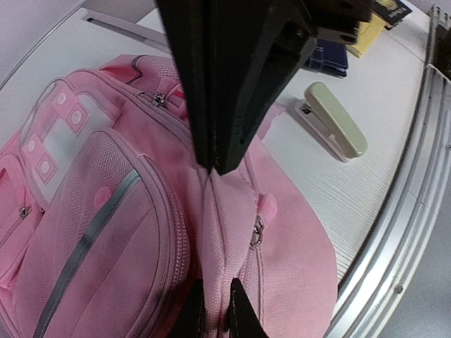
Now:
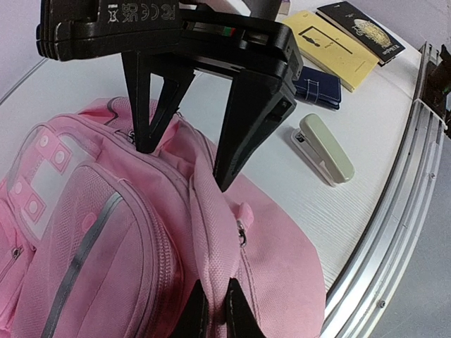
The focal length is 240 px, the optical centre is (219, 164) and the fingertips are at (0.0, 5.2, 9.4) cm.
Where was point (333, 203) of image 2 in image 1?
[346, 181]
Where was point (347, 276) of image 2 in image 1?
[364, 259]
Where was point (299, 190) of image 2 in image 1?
[307, 167]
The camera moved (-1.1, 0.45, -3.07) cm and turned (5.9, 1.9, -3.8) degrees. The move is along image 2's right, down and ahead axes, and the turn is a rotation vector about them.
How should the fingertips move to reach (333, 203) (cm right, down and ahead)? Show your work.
In image 1: (346, 181)
Lens distortion: too large to triangulate
Depth ≈ 31.0 cm
Right of the camera ≈ 16.1 cm
Down from the camera ≈ 5.5 cm
From the fingertips = (right, down, depth) − fingertips = (16.1, 5.5, 31.0) − (0.0, 5.2, 9.4) = (16.1, 0.3, 21.6) cm
Between the fingers? no
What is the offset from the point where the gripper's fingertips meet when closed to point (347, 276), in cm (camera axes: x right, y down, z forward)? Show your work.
In image 1: (364, 259)
Lens distortion: large, but it has little effect on this depth
Corrected for the turn = (364, 259) rotated by (-5.9, -1.9, 3.8) degrees = (353, 296)
Disparity in y = 296 − 276 = 20 px
Pixels from centre = 296 − 164 = 132 px
Depth = (focal length × move down − pixels from centre × move ahead) ÷ disparity = (240 × 0.45 − 132 × (-3.07)) ÷ 20 = (108 − (-405.24)) ÷ 20 = 513.24 ÷ 20 = 25.7 cm
Right of the camera ≈ 16.6 cm
Down from the camera ≈ 14.5 cm
From the fingertips = (right, down, depth) − fingertips = (16.6, 14.5, 25.7) − (0.0, 5.2, 9.4) = (16.6, 9.3, 16.3) cm
Between the fingers? no
